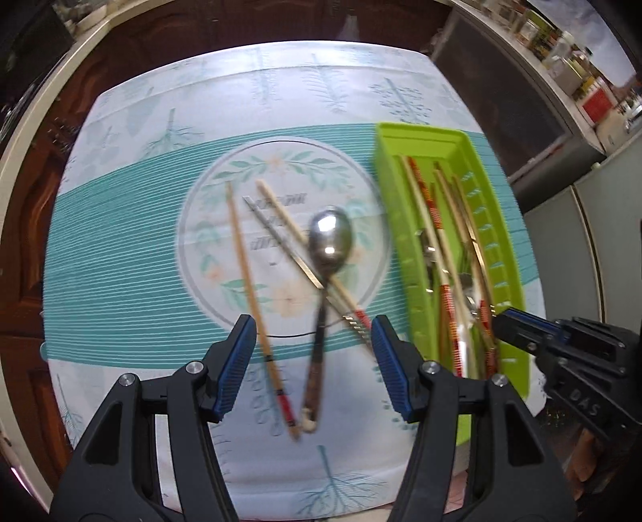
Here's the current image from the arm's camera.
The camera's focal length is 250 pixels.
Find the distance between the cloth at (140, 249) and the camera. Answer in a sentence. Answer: The cloth at (140, 249) lies at roughly 210 millimeters from the camera.
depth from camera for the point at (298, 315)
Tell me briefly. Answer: The scene depth at the point at (298, 315) is 206 millimeters.
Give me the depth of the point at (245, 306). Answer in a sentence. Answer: The picture puts the point at (245, 306) at a depth of 204 millimeters.
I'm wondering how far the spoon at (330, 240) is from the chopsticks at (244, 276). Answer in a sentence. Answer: A string stretched from the chopsticks at (244, 276) to the spoon at (330, 240) would measure 82 millimeters.
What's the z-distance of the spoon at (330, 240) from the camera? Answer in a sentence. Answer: Measured from the camera, the spoon at (330, 240) is 214 millimeters away.
